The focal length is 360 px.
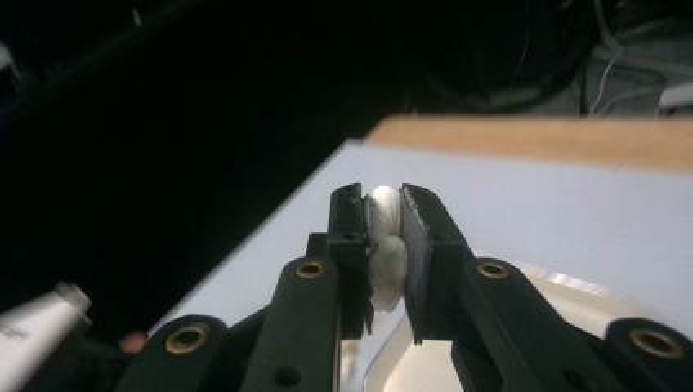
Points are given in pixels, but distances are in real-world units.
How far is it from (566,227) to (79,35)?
89.8cm

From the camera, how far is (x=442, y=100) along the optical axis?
1.560m

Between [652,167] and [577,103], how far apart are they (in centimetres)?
127.5

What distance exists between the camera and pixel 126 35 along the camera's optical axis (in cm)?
71.4

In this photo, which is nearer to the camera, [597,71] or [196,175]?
[196,175]

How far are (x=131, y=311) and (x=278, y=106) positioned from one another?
587 millimetres

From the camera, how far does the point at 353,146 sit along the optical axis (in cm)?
59.7

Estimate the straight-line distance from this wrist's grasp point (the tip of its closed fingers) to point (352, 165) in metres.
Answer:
0.439

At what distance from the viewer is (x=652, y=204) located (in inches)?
10.68

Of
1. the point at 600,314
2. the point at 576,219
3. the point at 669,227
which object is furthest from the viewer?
the point at 576,219

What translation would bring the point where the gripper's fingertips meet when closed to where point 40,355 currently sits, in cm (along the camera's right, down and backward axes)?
(-14.1, 6.3, -4.1)

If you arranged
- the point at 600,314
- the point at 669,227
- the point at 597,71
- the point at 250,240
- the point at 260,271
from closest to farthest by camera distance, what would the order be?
the point at 600,314 < the point at 669,227 < the point at 260,271 < the point at 250,240 < the point at 597,71

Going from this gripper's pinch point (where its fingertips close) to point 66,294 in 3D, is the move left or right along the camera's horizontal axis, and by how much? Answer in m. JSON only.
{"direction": "left", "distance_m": 0.143}

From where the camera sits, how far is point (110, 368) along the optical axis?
193 mm

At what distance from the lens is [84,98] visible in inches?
26.85

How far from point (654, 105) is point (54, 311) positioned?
5.199 ft

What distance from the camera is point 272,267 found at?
0.458m

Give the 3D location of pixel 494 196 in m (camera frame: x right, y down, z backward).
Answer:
(0.150, 0.001, -0.359)

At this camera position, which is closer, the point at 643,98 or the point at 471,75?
the point at 643,98

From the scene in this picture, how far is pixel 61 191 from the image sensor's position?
675 millimetres

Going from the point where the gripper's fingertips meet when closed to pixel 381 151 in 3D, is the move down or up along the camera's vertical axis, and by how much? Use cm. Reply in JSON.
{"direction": "up", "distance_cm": 7.4}

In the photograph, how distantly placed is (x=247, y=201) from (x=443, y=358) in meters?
0.711

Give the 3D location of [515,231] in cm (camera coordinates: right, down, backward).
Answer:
(15.2, 3.2, -31.6)

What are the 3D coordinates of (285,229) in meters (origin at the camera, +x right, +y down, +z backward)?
(-0.087, 0.048, -0.509)

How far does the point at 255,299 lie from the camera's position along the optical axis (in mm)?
426

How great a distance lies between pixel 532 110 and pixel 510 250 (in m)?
1.380

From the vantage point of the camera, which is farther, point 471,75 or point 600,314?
point 471,75
